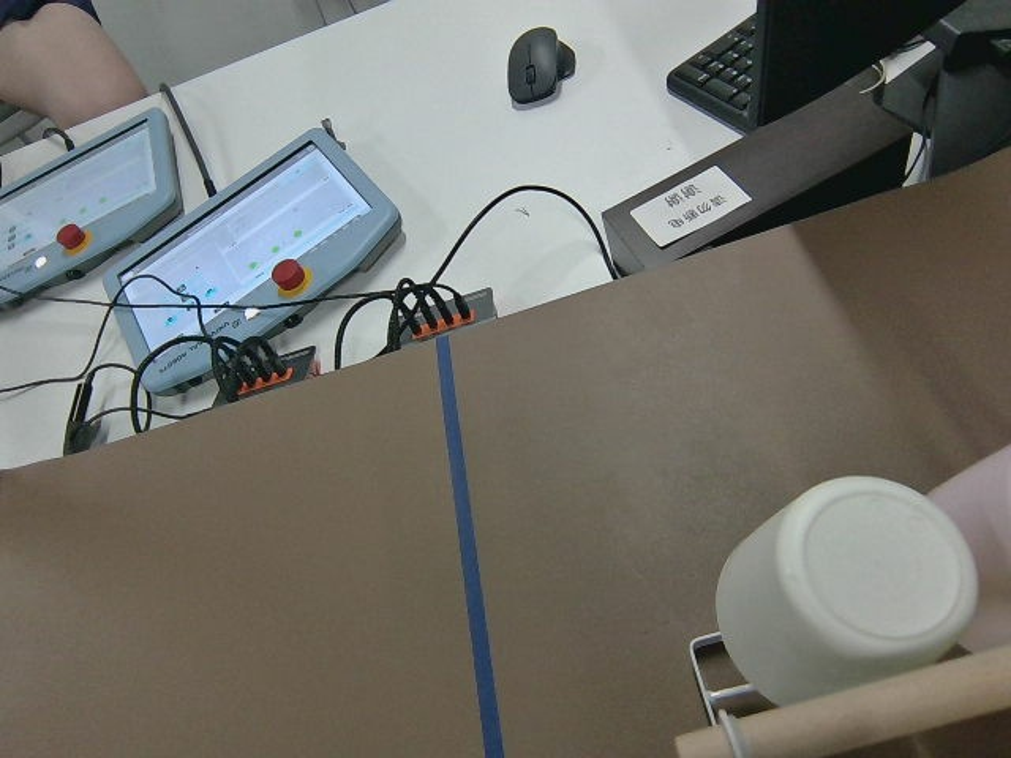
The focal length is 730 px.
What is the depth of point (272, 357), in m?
0.631
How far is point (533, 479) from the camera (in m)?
0.443
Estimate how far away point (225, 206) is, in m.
0.806
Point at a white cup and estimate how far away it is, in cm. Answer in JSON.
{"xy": [845, 592], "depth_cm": 21.6}
